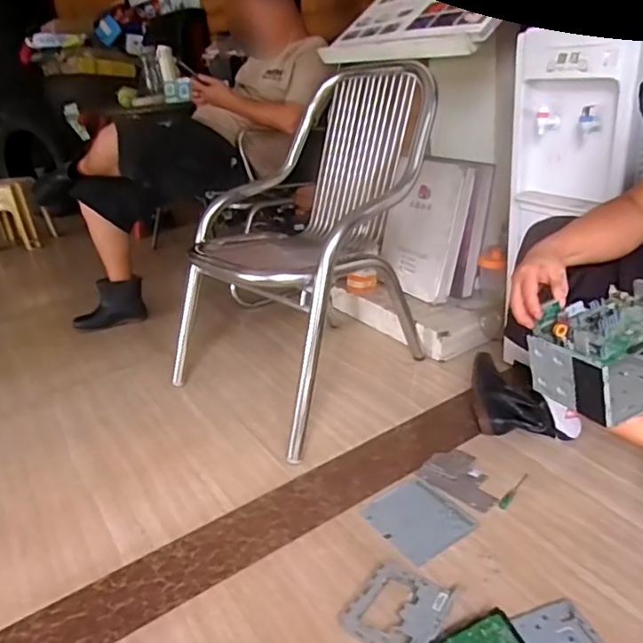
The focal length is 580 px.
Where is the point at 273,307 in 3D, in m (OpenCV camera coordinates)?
(-0.169, -0.048, 2.027)

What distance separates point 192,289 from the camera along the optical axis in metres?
1.559

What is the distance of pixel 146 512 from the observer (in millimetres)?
1188

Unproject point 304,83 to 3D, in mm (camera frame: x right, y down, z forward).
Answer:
(-56, -770, 1882)

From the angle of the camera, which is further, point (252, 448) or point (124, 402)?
point (124, 402)

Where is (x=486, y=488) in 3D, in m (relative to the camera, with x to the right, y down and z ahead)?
(0.321, 0.327, 1.133)

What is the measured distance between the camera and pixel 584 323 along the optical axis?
85.8cm

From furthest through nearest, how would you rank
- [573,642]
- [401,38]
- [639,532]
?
[401,38], [639,532], [573,642]

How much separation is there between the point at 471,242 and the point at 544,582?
3.258 feet

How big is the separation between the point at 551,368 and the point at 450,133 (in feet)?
3.195

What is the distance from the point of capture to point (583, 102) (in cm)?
115.3

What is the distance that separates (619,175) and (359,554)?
86.7 cm

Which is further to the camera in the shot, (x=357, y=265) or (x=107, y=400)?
(x=107, y=400)

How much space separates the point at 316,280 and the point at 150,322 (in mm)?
1107

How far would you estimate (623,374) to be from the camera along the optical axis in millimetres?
875

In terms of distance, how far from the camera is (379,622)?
883 millimetres

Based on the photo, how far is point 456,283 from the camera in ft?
5.590

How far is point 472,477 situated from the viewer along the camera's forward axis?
1.158 metres

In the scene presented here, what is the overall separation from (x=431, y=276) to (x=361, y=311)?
10.06 inches

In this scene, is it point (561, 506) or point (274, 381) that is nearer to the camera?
point (561, 506)

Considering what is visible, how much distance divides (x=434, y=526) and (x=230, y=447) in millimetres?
510

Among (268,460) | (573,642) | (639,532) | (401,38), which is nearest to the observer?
(573,642)

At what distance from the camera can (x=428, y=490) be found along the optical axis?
1145 millimetres
